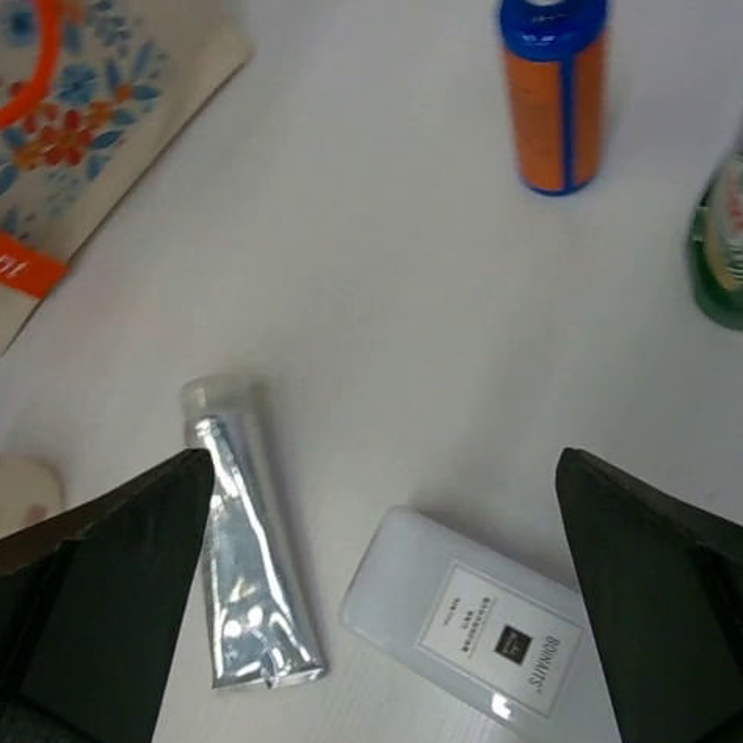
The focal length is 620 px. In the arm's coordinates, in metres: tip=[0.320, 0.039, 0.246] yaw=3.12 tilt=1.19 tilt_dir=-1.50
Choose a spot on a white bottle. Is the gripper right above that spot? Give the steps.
White bottle: pixel (471, 619)
Going straight down, the gripper lands at: (481, 531)
Gap right in the picture ~ -0.003 m
Gap up in the picture ~ -0.047 m
Picture right, in the arm's axes = (cos(yaw), sin(yaw)) = (cos(3.12), sin(3.12)) = (-1.000, 0.022)
Picture up, in the arm's axes = (-sin(yaw), cos(yaw)) = (-0.022, -1.000)
Move = gap right * picture right + gap up * picture up = -0.003 * (-1.000, 0.022) + (-0.047) * (-0.022, -1.000) = (0.004, 0.047) m
New position = tip + move = (0.320, 0.039) + (0.004, 0.047) = (0.324, 0.086) m
Distance to move = sqrt(0.004**2 + 0.047**2) = 0.047 m
Lined up (within 0.02 m)? 0.047 >= 0.02, so no
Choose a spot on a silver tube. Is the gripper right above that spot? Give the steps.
Silver tube: pixel (262, 635)
Going straight down, the gripper lands at: (481, 531)
Gap right in the picture ~ -0.136 m
Gap up in the picture ~ -0.060 m
Picture right, in the arm's axes = (cos(yaw), sin(yaw)) = (cos(3.12), sin(3.12)) = (-1.000, 0.022)
Picture up, in the arm's axes = (-sin(yaw), cos(yaw)) = (-0.022, -1.000)
Move = gap right * picture right + gap up * picture up = -0.136 * (-1.000, 0.022) + (-0.060) * (-0.022, -1.000) = (0.137, 0.057) m
New position = tip + move = (0.320, 0.039) + (0.137, 0.057) = (0.457, 0.096) m
Distance to move = sqrt(0.137**2 + 0.057**2) = 0.148 m
Lined up (within 0.02 m)? 0.148 >= 0.02, so no
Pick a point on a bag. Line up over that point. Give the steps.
Bag: pixel (28, 110)
Going straight down, the gripper lands at: (481, 531)
Gap right in the picture ~ -0.289 m
Gap up in the picture ~ 0.288 m
Picture right, in the arm's axes = (cos(yaw), sin(yaw)) = (cos(3.12), sin(3.12)) = (-1.000, 0.022)
Picture up, in the arm's axes = (-sin(yaw), cos(yaw)) = (-0.022, -1.000)
Move = gap right * picture right + gap up * picture up = -0.289 * (-1.000, 0.022) + 0.288 * (-0.022, -1.000) = (0.283, -0.294) m
New position = tip + move = (0.320, 0.039) + (0.283, -0.294) = (0.603, -0.255) m
Distance to move = sqrt(0.283**2 + (-0.294)**2) = 0.408 m
Lined up to begin with (within 0.02 m)? 0.408 >= 0.02, so no
